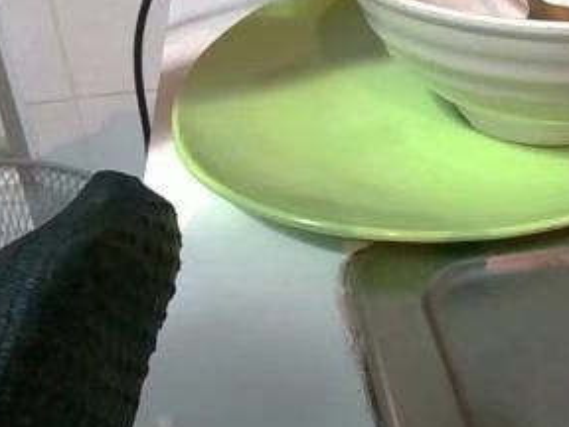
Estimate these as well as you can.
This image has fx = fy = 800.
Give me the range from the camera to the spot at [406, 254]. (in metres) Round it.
It's about 0.25 metres away.
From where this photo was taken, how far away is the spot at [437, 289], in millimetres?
About 231 millimetres.
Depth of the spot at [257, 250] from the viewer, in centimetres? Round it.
Roughly 26 centimetres.
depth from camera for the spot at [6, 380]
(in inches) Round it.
Estimated at 3 inches.
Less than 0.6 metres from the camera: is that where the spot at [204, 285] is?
Yes.
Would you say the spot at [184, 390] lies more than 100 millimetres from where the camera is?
Yes.
